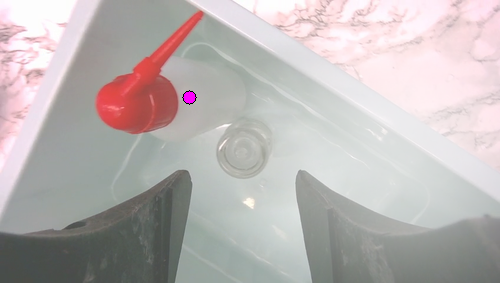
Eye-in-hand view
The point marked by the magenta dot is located six centimetres from the end effector's fingertips.
